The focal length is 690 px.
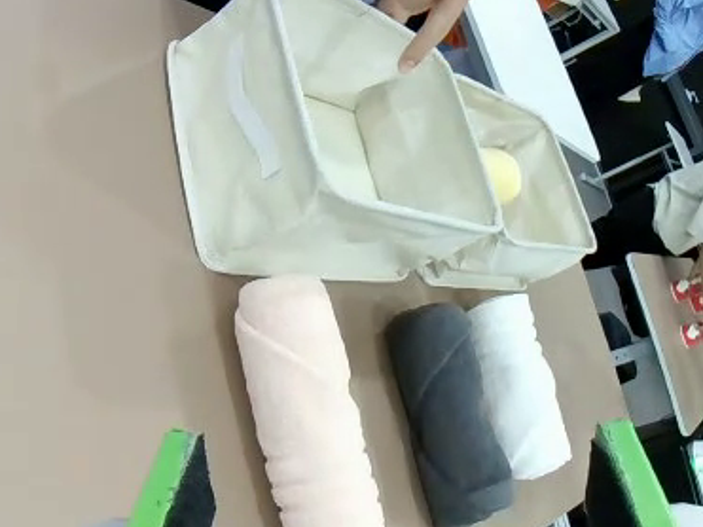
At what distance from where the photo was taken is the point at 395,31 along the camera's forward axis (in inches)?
26.18

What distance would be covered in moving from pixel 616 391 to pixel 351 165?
2.296 feet

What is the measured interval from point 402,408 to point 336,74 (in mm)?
348

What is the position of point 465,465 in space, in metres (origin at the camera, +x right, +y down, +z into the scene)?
(0.102, 0.184, 0.601)

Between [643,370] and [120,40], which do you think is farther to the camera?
[643,370]

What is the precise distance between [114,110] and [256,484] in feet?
1.013

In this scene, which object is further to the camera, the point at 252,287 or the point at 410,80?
the point at 410,80

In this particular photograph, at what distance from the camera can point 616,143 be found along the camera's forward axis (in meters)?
4.652

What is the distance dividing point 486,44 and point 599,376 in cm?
70.9

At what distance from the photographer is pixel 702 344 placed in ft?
7.621

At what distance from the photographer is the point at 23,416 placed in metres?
0.375

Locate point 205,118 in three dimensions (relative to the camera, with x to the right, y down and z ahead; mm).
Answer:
(-120, -118, 546)

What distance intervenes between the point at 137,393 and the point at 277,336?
0.109 meters

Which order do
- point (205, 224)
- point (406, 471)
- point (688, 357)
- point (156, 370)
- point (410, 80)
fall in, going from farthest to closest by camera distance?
point (688, 357) → point (410, 80) → point (406, 471) → point (205, 224) → point (156, 370)

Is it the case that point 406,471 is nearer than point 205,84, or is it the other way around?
point 205,84

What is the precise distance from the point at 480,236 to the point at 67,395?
40.3 cm

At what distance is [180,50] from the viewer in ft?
1.896

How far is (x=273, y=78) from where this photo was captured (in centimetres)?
49.9

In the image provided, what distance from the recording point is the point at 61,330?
1.367ft

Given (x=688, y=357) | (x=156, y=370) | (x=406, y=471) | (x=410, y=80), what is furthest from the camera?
(x=688, y=357)

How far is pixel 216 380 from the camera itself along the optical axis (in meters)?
0.501

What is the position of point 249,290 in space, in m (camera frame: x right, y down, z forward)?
(-0.077, 0.021, 0.511)

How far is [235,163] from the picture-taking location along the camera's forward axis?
52.4 centimetres
